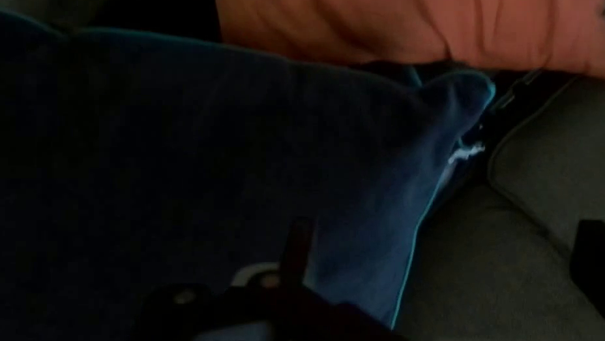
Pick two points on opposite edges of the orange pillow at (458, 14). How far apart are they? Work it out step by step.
True span ≈ 31.5 cm
Edges: (219, 14), (604, 14)
Apparent span = 604 - 219 = 385 px
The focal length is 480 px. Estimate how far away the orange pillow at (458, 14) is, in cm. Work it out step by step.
Distance from the camera = focal length · true span / apparent span = 480 · 31.5 / 385 = 39.3 cm
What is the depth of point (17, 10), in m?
0.483
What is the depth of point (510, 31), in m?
0.397
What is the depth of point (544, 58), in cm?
43.3
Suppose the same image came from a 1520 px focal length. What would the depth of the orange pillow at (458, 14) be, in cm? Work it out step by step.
Distance from the camera = focal length · true span / apparent span = 1520 · 31.5 / 385 = 124.4 cm
